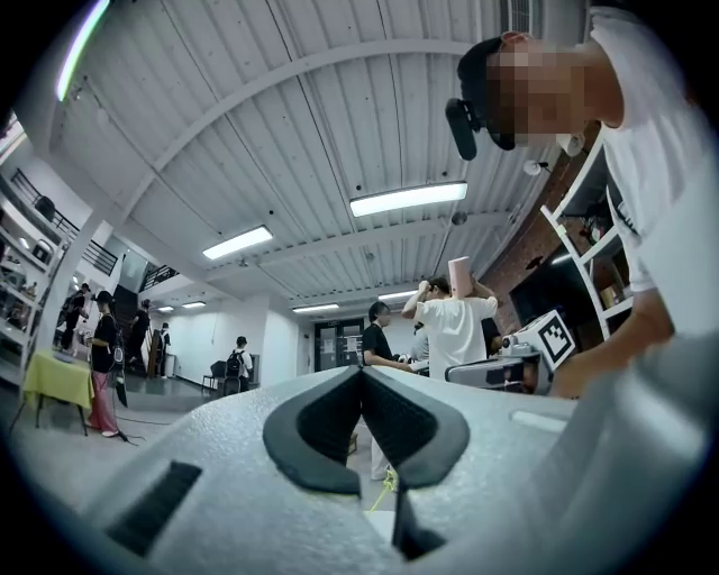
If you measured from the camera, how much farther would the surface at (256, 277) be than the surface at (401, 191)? 194cm.
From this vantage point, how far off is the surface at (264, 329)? 356cm.
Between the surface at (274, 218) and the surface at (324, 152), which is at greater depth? The surface at (274, 218).
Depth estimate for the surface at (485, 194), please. 193cm.
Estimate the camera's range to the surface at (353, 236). 249cm.
